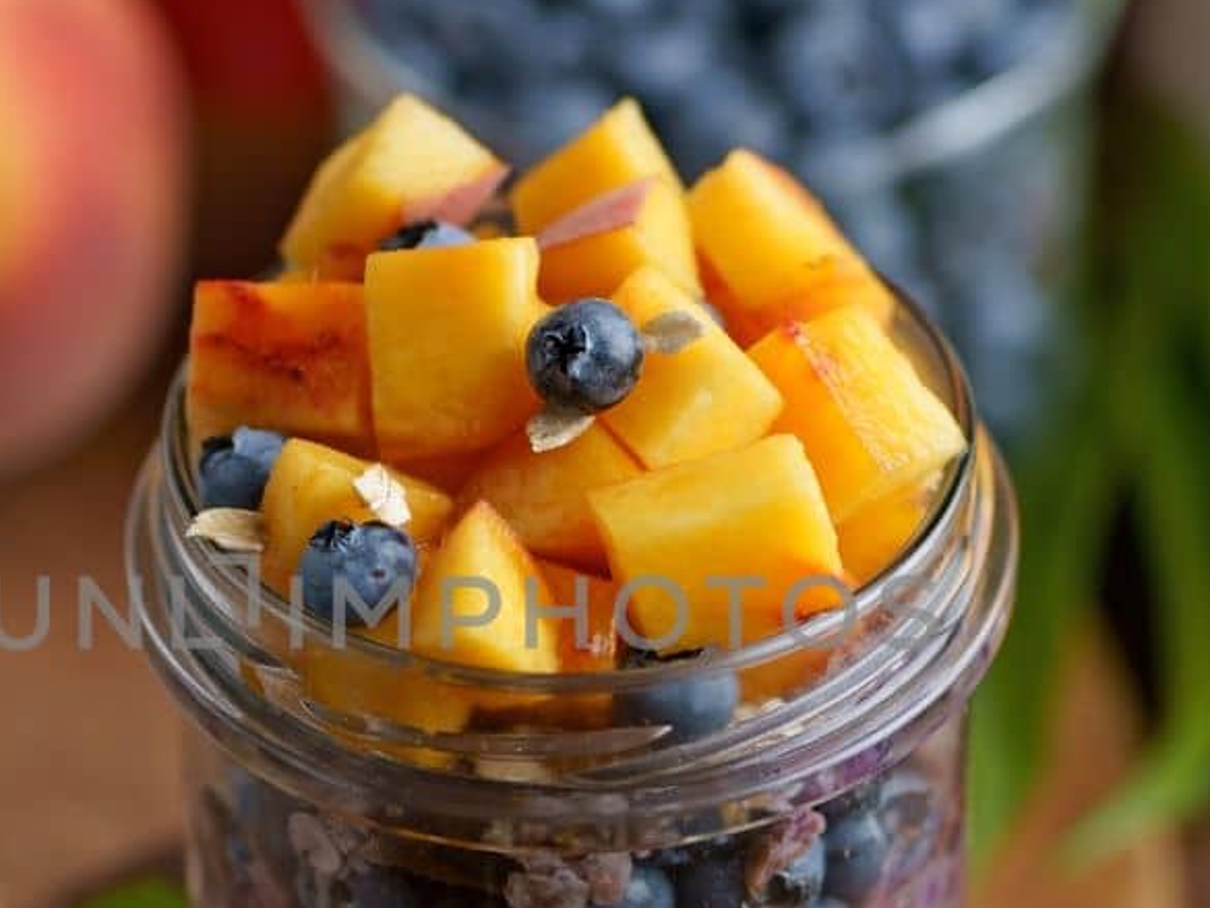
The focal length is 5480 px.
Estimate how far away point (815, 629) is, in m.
0.48
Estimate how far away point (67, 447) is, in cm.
68.3
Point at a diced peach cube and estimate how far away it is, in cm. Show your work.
Position in the image: (722, 547)
Edges: (615, 567), (832, 528)
Span in the image = sqrt((832 - 615)^2 + (567 - 528)^2) = 220 px
True span ≈ 1.9 cm
Depth = focal length * true span / span in the image = 5480 * 1.9 / 220 = 47.3 cm
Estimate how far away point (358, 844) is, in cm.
49.8
